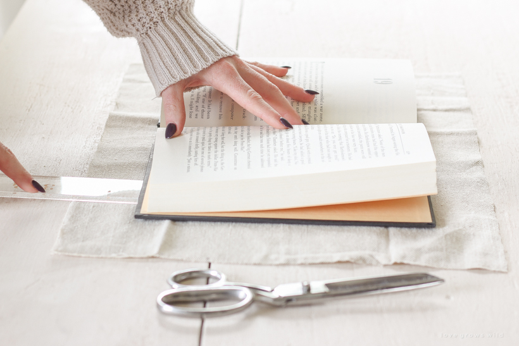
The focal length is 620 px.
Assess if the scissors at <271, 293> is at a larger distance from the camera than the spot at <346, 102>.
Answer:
Nope
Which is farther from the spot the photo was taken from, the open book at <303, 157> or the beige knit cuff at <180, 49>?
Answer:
The beige knit cuff
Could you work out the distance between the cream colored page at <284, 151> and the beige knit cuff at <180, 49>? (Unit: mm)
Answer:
148 mm
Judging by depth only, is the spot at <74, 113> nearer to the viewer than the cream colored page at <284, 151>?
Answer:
Nope
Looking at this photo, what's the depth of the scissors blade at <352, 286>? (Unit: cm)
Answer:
41.3 cm
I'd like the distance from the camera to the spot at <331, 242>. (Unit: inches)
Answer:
17.8 in
